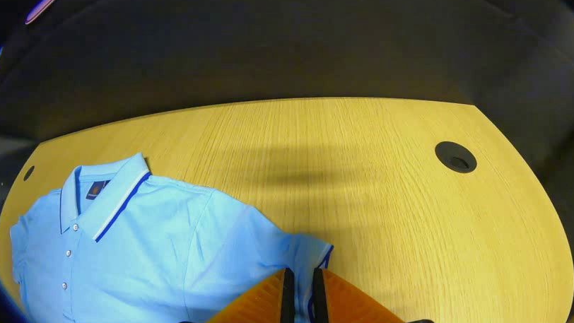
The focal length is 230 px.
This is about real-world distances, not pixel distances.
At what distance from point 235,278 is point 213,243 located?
39 millimetres

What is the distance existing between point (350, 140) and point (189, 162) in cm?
17.9

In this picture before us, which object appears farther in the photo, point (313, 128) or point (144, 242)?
point (313, 128)

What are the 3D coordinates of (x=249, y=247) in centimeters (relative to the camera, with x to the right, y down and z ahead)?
(-2.9, 7.5, 16.2)

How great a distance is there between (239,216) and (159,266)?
0.091 meters

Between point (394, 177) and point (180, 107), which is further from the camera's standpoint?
point (180, 107)

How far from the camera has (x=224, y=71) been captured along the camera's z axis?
26.8 centimetres

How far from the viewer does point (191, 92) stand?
0.300 m

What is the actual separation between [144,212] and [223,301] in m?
0.132

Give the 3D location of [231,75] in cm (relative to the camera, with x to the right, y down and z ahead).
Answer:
(-7.5, -13.0, 27.6)

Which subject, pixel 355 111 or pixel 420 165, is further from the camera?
pixel 355 111

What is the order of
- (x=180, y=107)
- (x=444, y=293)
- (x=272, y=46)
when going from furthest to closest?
1. (x=180, y=107)
2. (x=272, y=46)
3. (x=444, y=293)

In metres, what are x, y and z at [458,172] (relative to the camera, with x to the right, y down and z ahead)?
(0.178, 0.011, 0.188)

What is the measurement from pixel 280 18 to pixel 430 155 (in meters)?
0.233

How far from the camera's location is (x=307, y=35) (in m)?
0.222

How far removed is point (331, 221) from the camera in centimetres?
16.6

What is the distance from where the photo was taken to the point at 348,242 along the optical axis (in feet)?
0.494

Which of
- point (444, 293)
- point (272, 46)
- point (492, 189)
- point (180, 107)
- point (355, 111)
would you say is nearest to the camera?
point (444, 293)

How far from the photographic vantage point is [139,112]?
12.91 inches

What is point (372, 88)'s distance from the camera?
0.294 m

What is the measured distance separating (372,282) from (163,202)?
0.666 ft

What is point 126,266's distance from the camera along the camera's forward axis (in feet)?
0.493

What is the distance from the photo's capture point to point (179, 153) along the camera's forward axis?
250 mm
